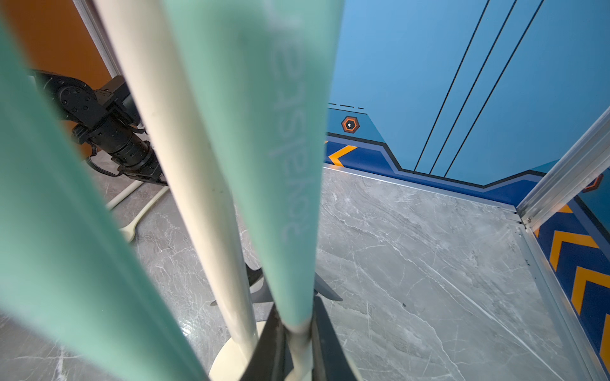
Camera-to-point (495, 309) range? 35.0 cm
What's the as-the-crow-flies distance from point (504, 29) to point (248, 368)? 56.9 cm
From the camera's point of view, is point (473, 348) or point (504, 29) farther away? Point (504, 29)
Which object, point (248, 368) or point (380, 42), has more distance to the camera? Point (380, 42)
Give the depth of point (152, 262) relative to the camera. 40.0 cm
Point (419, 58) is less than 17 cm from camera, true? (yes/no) No
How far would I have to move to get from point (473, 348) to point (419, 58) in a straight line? 47.8 cm
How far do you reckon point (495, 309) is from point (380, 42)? 49.7 cm
